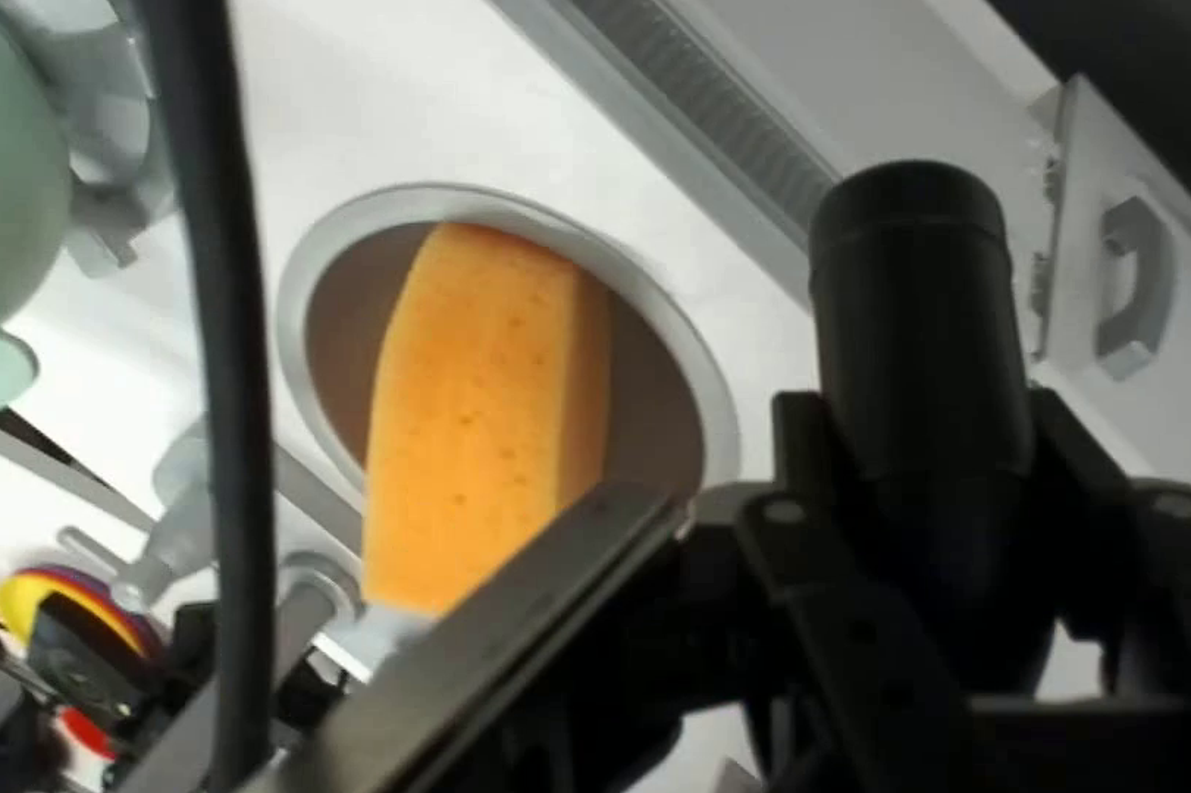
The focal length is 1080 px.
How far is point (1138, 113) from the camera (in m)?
0.620
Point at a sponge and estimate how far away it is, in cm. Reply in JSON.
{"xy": [485, 453], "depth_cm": 29.8}
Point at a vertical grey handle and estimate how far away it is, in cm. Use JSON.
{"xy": [1138, 237], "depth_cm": 47.2}
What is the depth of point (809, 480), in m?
0.140
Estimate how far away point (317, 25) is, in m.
0.290
